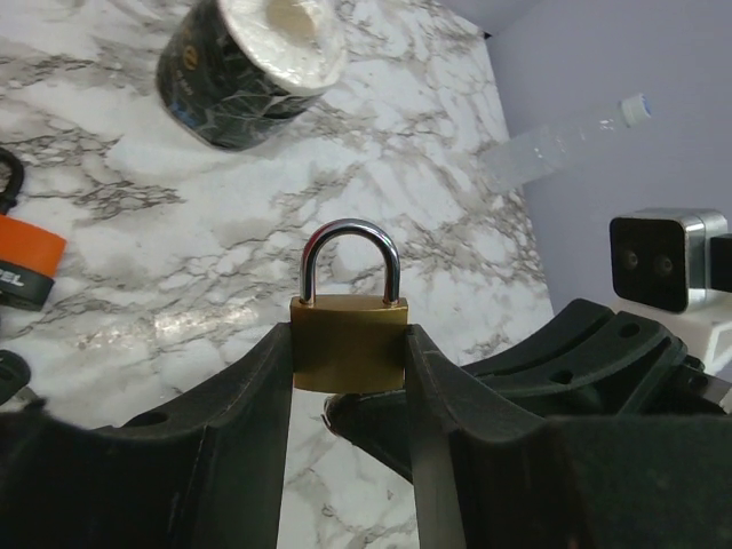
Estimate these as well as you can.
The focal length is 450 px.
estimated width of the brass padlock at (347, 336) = 36 mm.
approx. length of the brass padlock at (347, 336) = 55 mm.
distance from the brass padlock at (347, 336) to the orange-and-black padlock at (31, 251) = 204 mm.
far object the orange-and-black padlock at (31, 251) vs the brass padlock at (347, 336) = The orange-and-black padlock.
